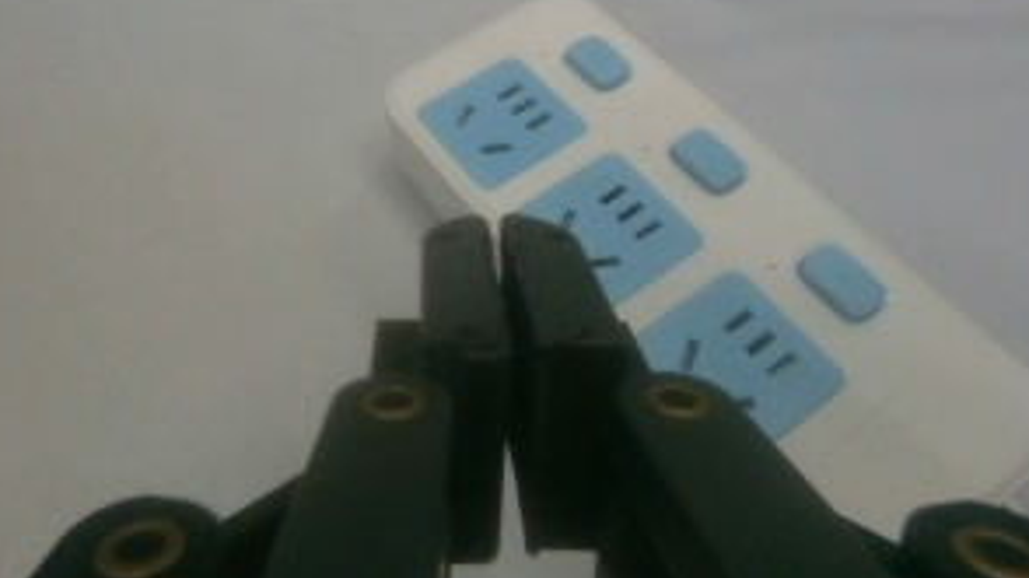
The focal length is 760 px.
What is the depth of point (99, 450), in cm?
19.6
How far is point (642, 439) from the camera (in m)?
0.066
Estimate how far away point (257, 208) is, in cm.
23.1
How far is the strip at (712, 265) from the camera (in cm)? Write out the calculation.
Real span ≈ 16.4 cm
Opposite edges: (444, 51), (1002, 497)
Span in the image = sqrt((1002 - 444)^2 + (497 - 51)^2) = 714 px
Distance from the camera = focal length * real span / span in the image = 760 * 16.4 / 714 = 17.5 cm
